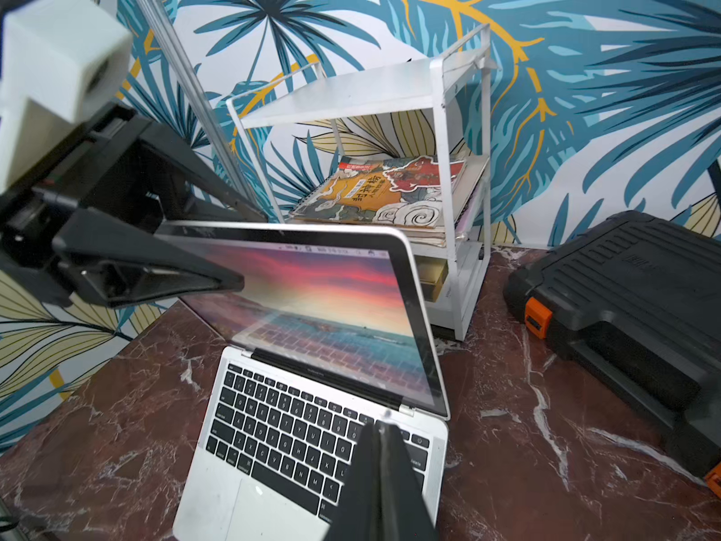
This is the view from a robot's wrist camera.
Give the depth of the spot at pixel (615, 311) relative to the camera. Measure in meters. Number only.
0.364
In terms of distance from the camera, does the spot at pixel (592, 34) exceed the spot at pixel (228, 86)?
No.
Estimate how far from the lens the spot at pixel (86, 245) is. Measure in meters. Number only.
0.146
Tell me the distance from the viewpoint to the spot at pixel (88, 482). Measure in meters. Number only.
0.486
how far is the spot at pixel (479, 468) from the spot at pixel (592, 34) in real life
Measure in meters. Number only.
0.568
